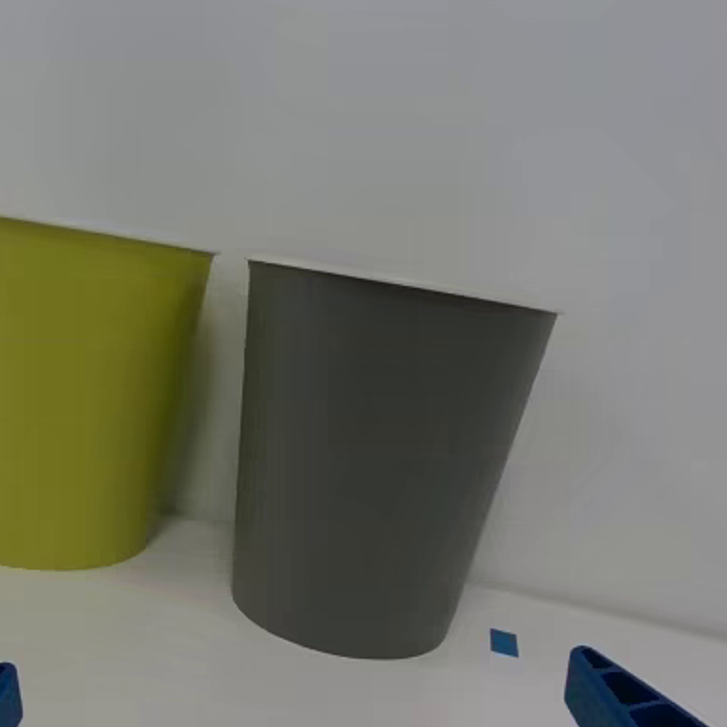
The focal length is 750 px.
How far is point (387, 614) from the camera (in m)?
0.459
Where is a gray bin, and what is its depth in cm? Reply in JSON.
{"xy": [372, 457], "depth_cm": 42.2}
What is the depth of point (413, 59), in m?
0.533
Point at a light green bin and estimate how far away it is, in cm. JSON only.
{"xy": [55, 394], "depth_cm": 46.8}
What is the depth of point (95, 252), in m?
0.438
